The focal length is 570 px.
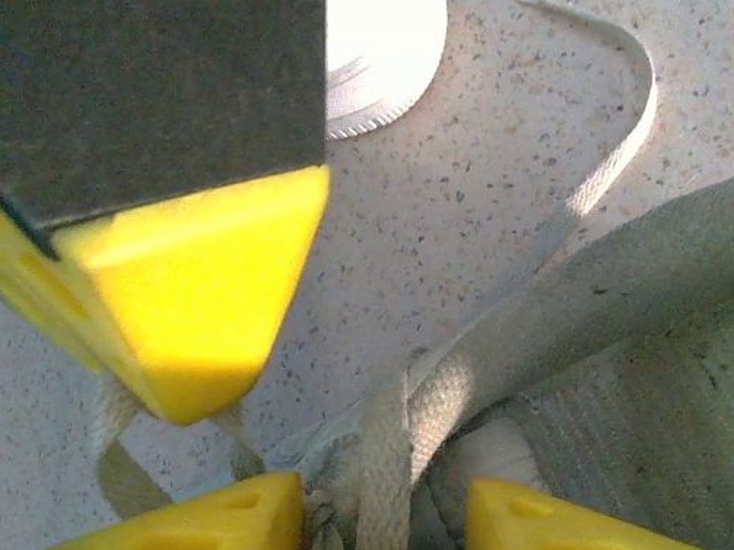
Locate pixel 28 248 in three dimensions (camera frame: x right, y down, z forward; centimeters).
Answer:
(-4.0, -0.3, 6.7)

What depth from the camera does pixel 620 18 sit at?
19.8cm

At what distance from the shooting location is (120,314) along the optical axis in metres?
0.062

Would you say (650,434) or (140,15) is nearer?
(140,15)

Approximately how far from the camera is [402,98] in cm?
22.5

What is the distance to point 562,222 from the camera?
0.192m

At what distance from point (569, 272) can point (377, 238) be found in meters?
0.130

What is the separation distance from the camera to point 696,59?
0.598 ft

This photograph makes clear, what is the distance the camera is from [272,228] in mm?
71

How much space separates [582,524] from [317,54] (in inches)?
2.78

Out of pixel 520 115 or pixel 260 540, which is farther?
pixel 520 115

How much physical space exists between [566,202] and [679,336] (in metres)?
0.066

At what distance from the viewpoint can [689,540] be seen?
134 mm

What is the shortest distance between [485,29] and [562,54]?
0.035 meters

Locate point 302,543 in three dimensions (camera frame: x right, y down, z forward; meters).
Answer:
(-0.010, 0.043, 0.088)

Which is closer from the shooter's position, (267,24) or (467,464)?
(267,24)

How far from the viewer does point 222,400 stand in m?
0.085
